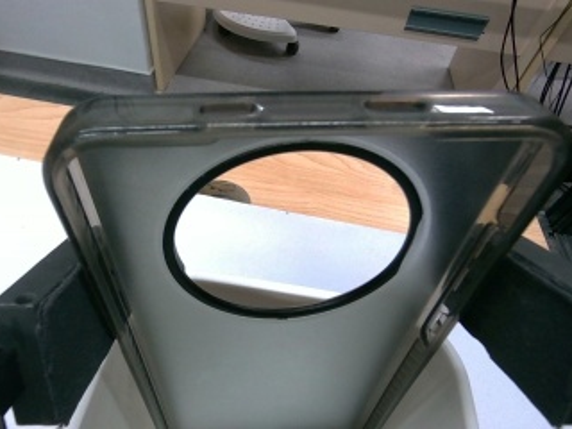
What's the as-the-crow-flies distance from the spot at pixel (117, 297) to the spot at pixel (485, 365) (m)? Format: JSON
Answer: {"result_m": 0.198}
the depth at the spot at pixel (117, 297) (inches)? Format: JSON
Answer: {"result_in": 2.9}
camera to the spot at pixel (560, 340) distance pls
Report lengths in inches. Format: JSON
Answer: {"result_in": 2.7}
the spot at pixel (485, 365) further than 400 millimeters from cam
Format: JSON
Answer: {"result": false}
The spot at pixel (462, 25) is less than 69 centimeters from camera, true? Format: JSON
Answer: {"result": false}
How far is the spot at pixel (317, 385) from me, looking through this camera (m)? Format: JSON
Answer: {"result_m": 0.103}
